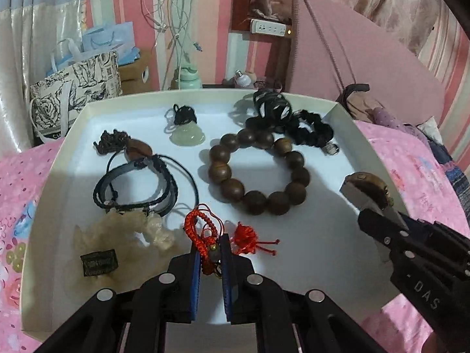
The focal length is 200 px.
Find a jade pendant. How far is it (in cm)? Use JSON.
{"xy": [189, 134], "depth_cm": 19.4}
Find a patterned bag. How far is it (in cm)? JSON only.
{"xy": [59, 97], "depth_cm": 31.8}
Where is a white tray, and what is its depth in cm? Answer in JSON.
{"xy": [324, 251], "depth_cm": 13.9}
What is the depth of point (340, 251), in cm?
13.8
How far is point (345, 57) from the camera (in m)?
0.582
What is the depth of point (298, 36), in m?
0.529
